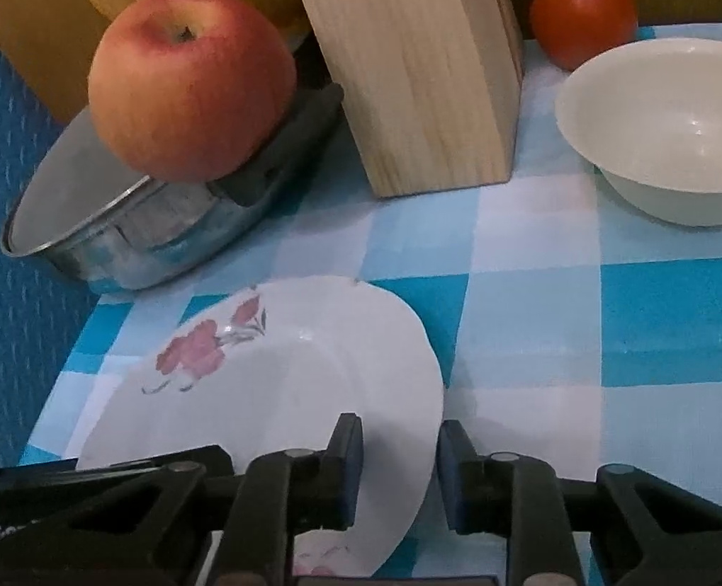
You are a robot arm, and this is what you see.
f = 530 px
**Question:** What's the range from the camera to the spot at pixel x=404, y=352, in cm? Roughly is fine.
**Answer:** 17 cm

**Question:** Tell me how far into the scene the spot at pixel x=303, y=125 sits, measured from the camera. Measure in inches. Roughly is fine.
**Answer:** 8 in

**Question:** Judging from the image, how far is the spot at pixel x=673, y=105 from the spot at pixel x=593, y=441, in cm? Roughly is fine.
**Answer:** 16 cm

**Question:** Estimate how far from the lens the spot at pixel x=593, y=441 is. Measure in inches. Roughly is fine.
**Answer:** 6 in

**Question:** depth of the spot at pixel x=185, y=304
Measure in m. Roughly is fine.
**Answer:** 0.30 m

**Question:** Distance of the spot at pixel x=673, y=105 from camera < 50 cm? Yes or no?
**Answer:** yes

